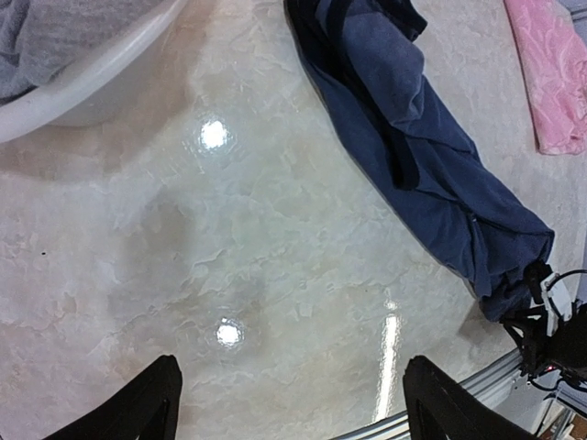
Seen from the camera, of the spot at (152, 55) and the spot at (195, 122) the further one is the spot at (195, 122).
